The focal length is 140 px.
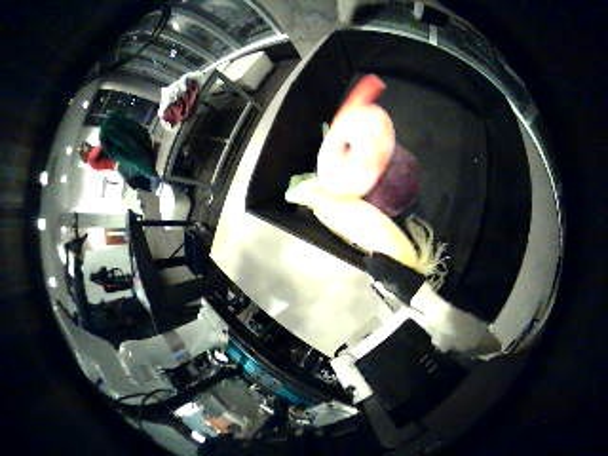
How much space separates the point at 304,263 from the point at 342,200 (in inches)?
6.68

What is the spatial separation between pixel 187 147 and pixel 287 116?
9.079 feet

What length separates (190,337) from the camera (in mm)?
265

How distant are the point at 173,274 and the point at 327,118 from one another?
3.058 metres

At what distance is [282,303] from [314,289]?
0.096m

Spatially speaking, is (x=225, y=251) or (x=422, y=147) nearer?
(x=422, y=147)

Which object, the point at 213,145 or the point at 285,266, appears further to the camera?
the point at 213,145

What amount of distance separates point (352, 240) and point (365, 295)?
151 mm

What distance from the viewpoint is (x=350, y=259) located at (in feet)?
0.447

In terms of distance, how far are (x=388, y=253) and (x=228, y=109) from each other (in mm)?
2241

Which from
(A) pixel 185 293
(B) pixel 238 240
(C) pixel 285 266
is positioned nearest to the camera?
(C) pixel 285 266

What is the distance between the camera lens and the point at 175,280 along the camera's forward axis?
1.920 metres

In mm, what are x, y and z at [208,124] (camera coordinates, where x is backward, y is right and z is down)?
(-1577, -1364, -1476)

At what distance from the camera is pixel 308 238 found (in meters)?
0.148

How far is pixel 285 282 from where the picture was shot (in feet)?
1.034

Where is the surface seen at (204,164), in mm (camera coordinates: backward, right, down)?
(-1529, -1240, -778)

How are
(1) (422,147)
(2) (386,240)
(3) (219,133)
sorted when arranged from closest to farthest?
(2) (386,240) < (1) (422,147) < (3) (219,133)

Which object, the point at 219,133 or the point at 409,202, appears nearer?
the point at 409,202

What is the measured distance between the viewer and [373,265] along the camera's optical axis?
0.453 feet

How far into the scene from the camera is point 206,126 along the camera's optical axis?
62.78 inches

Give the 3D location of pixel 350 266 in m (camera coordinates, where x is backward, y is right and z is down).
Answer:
(-0.260, 0.094, 0.080)

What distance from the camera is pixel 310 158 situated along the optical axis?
0.870 ft

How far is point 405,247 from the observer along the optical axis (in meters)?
0.131
